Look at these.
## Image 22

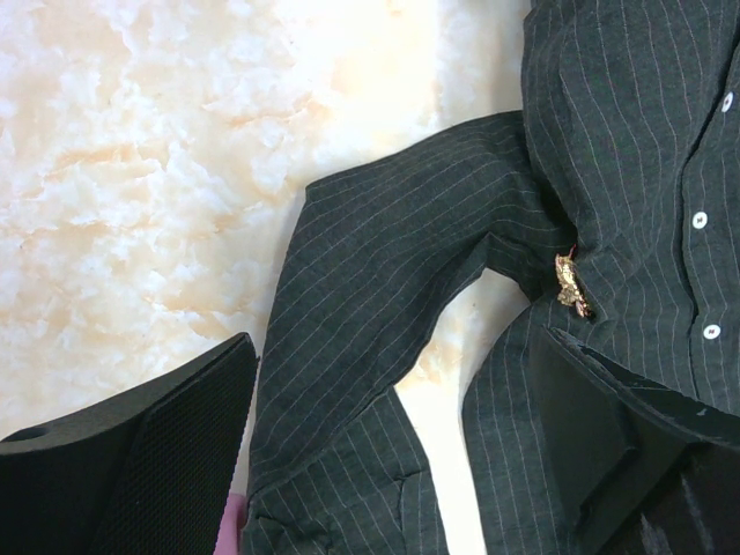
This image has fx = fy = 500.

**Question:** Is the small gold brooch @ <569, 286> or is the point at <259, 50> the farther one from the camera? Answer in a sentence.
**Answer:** The point at <259, 50>, it's more distant.

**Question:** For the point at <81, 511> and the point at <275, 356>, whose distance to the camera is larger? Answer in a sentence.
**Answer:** The point at <275, 356> is farther.

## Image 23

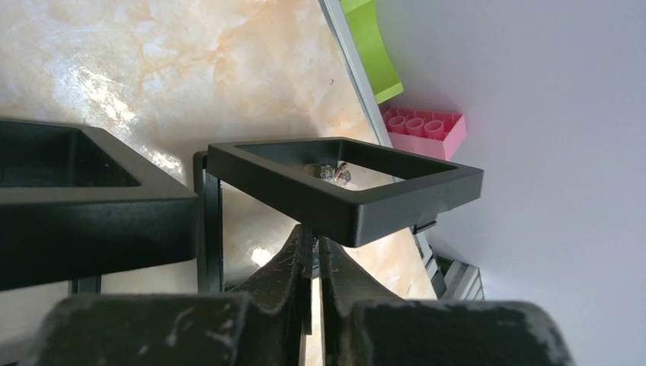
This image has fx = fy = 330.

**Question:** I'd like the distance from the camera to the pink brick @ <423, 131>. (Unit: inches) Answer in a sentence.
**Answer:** I'd estimate 9.8 in.

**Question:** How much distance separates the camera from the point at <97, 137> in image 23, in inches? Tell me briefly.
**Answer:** About 3.3 in.

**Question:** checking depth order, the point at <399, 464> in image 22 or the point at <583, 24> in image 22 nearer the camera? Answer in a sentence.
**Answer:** The point at <583, 24> in image 22 is closer to the camera.

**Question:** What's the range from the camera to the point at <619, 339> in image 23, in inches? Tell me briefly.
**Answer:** 13.1 in or so.

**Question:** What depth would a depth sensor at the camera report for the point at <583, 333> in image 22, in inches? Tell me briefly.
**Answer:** Estimated at 11.3 in.

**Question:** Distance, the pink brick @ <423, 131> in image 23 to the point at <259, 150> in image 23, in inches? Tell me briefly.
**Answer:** About 6.4 in apart.

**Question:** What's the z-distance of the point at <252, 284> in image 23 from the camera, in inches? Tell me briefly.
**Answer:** 3.2 in.

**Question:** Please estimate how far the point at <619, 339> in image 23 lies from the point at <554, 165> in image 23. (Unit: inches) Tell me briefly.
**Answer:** Roughly 9.6 in in a straight line.

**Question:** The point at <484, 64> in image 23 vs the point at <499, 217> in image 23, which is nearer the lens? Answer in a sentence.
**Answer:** I'd say the point at <484, 64> in image 23.

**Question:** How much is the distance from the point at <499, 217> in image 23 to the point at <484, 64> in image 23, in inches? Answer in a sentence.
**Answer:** I get 6.3 in.

